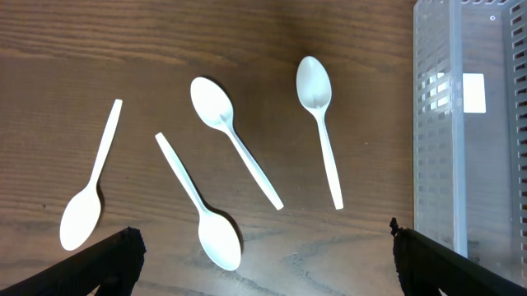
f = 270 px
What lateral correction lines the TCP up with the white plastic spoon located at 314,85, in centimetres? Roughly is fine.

5 centimetres to the right

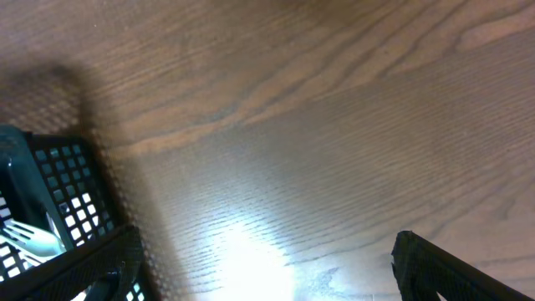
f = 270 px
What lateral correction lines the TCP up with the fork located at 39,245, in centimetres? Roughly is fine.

24 centimetres to the left

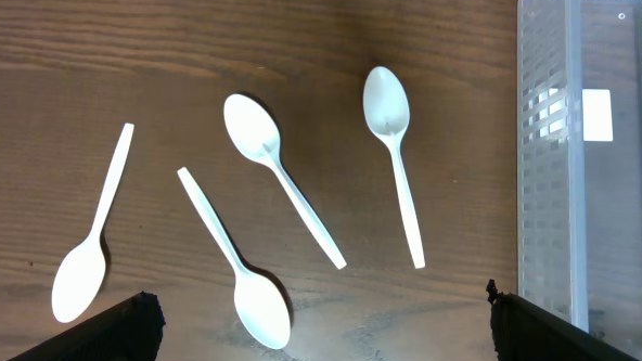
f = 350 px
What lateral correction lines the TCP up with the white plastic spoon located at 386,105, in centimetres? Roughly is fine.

5 centimetres to the right

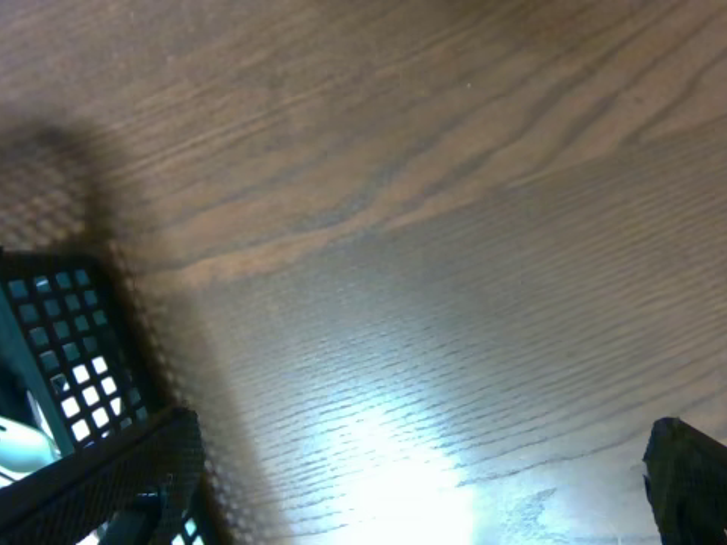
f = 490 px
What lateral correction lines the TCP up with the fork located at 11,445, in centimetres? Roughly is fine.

24 centimetres to the left

